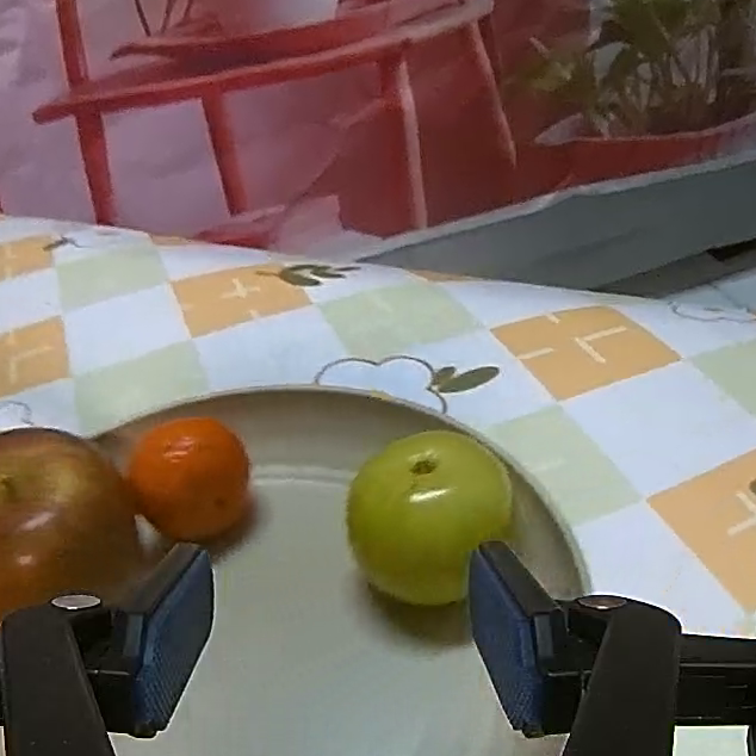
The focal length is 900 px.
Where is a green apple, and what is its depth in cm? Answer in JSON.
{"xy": [431, 496], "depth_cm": 22.9}
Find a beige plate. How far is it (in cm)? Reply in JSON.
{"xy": [324, 695], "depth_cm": 22.7}
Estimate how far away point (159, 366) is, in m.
0.371
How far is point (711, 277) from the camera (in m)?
1.159
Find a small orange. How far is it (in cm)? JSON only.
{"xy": [186, 469], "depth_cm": 26.3}
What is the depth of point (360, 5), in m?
0.823
